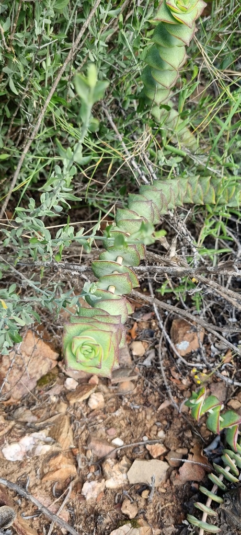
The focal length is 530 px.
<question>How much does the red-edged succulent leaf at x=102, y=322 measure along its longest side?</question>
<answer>35 millimeters.</answer>
